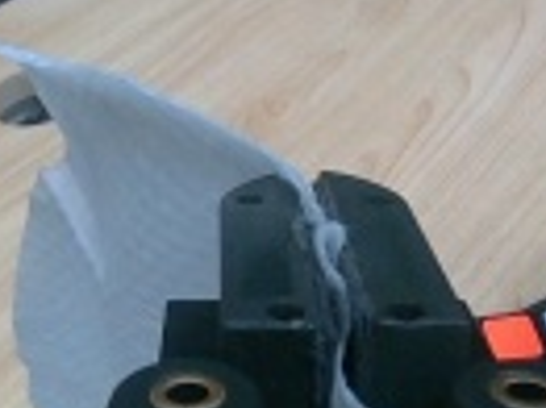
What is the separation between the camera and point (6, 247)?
386mm

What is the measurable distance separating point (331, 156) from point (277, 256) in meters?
0.33

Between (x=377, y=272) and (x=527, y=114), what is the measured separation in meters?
0.37

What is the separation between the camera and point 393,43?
48.3 cm

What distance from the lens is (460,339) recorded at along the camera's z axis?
0.260ft

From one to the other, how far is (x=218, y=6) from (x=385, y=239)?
43.9cm

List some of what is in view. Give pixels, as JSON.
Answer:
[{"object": "crumpled tissue", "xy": [143, 201]}]

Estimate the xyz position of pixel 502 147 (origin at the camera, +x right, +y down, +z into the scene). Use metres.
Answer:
(0.104, -0.026, 0.422)

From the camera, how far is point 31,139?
1.442 feet

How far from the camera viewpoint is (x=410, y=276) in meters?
0.09

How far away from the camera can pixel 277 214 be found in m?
0.10

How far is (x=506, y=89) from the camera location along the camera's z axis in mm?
451

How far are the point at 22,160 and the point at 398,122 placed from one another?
180 mm

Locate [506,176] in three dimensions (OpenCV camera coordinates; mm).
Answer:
(103, -12, 408)

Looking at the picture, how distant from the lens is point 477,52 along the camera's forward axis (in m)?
0.47
